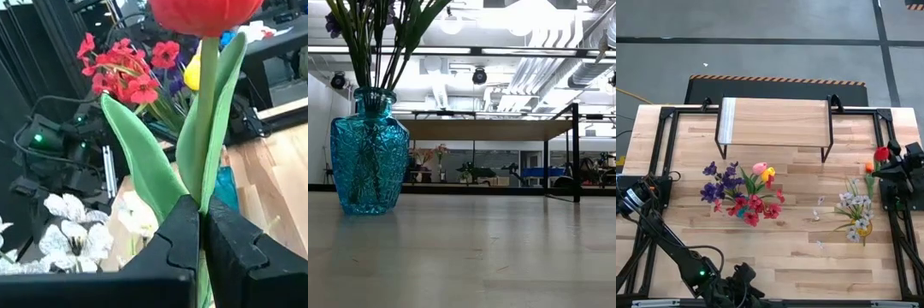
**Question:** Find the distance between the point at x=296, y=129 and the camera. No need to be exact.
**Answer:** 0.77 m.

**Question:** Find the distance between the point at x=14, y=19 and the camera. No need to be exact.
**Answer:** 2.57 m.

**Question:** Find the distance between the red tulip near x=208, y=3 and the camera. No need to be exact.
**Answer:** 0.08 m.

